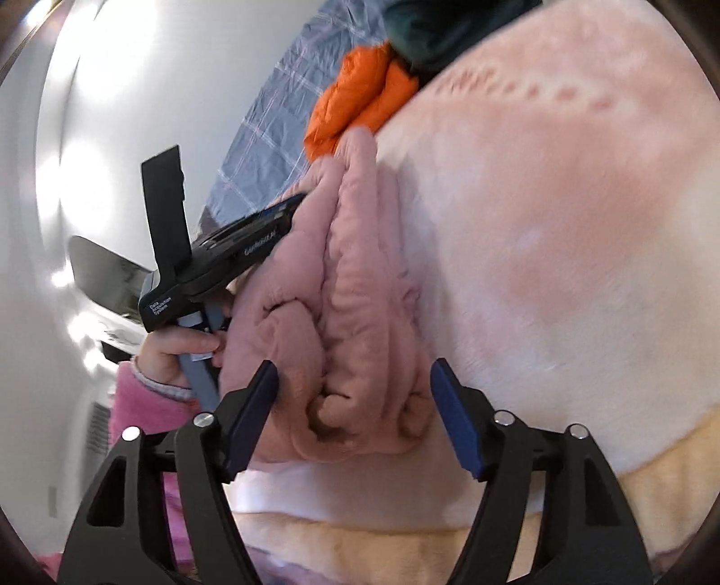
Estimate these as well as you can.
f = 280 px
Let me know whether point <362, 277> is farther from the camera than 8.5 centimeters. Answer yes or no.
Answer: Yes
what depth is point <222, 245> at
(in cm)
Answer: Approx. 16.7 centimeters
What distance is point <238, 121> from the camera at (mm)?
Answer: Approx. 1112 millimeters
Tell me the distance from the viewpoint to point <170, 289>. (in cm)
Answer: Approx. 14.8 centimeters
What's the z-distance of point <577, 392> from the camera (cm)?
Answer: Approx. 7.0 centimeters
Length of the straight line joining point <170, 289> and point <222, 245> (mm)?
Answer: Approx. 45 millimeters
